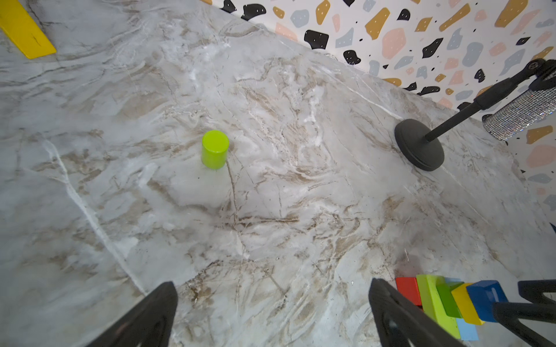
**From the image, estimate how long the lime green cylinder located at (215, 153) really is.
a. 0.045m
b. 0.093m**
a

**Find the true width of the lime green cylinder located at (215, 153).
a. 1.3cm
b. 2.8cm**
b

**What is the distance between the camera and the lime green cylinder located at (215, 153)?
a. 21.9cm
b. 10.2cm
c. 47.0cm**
a

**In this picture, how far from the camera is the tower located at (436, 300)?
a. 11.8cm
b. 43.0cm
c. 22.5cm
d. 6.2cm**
c

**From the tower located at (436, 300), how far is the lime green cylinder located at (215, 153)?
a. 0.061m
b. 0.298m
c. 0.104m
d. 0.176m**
b

